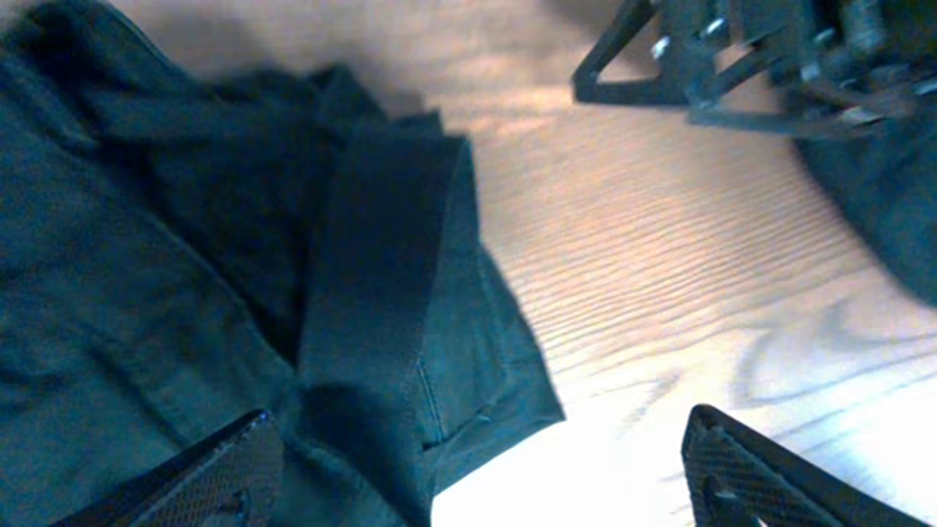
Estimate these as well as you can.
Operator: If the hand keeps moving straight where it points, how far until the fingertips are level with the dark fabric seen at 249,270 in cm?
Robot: Something like 15.6 centimeters.
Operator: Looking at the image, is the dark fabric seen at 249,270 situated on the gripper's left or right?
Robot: Left, I think.
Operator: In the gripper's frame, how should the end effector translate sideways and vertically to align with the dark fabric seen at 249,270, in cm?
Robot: The gripper should go 11.9 centimeters left and 4.2 centimeters down.
